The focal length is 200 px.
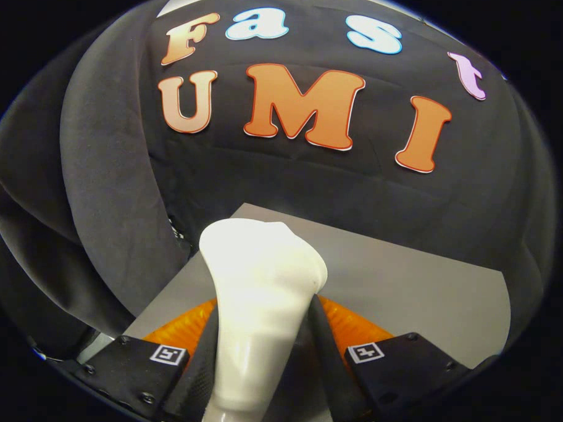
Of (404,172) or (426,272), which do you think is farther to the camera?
(404,172)

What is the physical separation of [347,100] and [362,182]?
35.1 centimetres

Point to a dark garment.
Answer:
[110, 195]

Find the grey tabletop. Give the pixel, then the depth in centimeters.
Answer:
[412,287], 18.6 centimeters

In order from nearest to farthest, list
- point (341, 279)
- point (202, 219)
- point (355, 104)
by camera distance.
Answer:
point (341, 279), point (355, 104), point (202, 219)

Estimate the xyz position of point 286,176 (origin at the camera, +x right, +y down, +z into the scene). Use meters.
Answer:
(0.020, -0.146, 0.728)

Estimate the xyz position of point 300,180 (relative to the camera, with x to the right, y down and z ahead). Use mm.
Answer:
(70, -129, 733)

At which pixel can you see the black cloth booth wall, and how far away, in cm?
(363, 195), 74.6 cm

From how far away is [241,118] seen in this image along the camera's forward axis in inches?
23.76

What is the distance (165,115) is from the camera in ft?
2.04

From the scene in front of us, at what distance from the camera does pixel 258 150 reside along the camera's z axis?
67.8 centimetres

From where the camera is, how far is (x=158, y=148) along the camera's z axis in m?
0.75

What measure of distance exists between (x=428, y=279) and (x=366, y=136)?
0.58 meters

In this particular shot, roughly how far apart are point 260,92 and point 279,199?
46.8 cm

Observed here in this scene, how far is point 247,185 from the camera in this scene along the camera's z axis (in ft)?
2.58

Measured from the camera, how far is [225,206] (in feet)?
2.94

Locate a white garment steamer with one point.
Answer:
(258, 300)

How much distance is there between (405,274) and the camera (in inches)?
8.00

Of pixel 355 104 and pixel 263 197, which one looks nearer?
pixel 355 104

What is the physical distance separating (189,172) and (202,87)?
1.409ft

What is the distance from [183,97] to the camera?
559 millimetres
